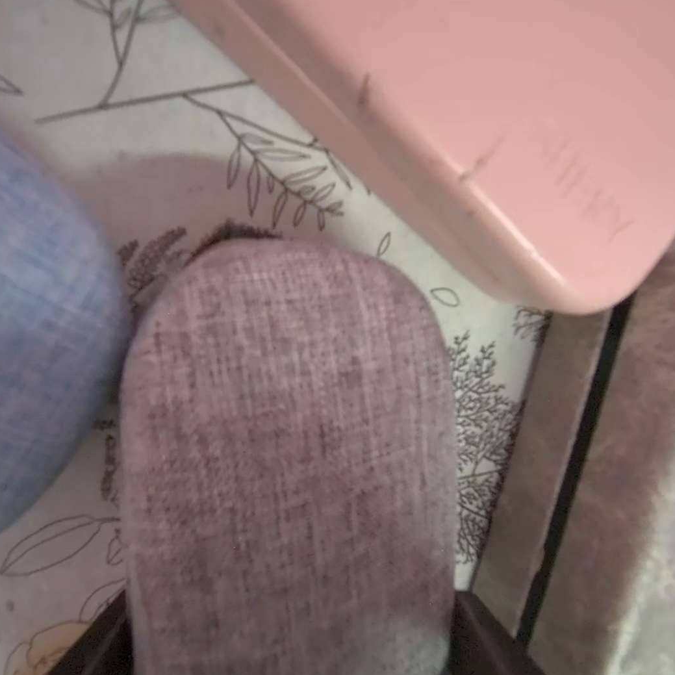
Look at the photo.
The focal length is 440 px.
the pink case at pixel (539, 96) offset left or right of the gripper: right: 3.6 centimeters
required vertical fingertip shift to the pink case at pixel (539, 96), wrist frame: up: 9.1 centimeters
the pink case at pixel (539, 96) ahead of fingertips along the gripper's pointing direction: 1.6 centimeters
